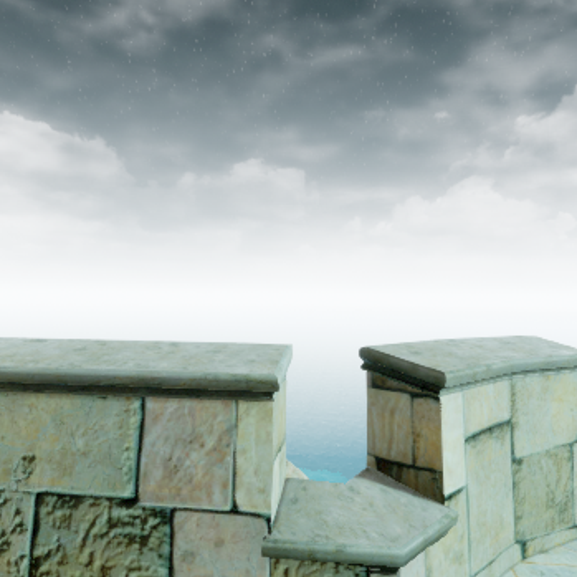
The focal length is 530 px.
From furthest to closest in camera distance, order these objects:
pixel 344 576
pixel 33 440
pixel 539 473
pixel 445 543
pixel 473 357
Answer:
pixel 539 473 > pixel 473 357 > pixel 445 543 > pixel 33 440 > pixel 344 576

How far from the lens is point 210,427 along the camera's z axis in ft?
10.0

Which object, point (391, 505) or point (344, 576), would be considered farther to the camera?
point (391, 505)

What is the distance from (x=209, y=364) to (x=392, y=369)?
4.15ft

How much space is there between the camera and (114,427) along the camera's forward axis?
312cm

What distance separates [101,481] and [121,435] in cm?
27

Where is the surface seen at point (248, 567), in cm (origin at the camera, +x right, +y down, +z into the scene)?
(-21, 146, 301)

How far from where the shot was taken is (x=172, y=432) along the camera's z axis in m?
3.08

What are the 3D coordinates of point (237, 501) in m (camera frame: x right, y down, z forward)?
(-0.28, 1.14, 3.03)

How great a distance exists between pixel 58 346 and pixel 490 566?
3242 millimetres

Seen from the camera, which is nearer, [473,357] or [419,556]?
[419,556]

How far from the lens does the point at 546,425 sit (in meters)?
4.42

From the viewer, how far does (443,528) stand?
325 cm

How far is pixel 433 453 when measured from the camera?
3.48 metres

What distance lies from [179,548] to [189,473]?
38 centimetres

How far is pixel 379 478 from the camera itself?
12.0 feet

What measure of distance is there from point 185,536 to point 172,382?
2.68 ft

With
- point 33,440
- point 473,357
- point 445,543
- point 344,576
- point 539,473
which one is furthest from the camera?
point 539,473

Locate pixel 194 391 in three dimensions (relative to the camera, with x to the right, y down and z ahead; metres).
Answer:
(-0.53, 0.57, 3.06)

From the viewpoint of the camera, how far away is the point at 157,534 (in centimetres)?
308

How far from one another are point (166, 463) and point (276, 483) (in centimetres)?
64

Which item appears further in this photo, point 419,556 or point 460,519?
point 460,519

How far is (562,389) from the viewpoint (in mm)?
4561
